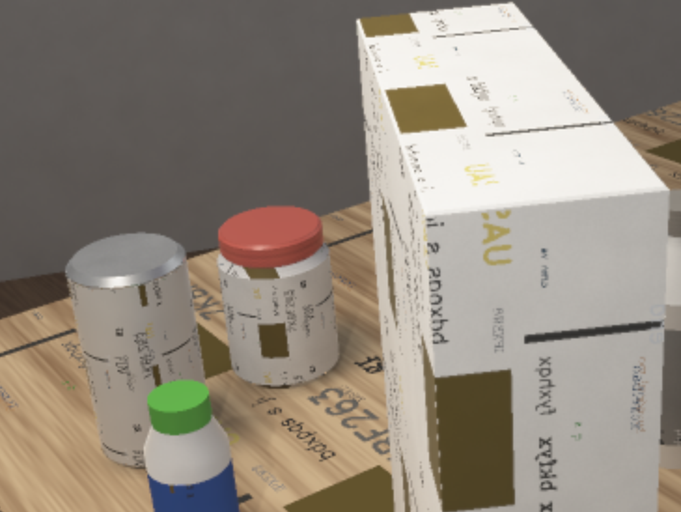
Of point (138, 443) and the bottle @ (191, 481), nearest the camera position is the bottle @ (191, 481).
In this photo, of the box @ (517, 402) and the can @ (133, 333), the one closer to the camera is the box.
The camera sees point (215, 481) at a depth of 619 mm.
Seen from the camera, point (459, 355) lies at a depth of 317 mm.
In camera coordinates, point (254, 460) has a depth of 728 mm.
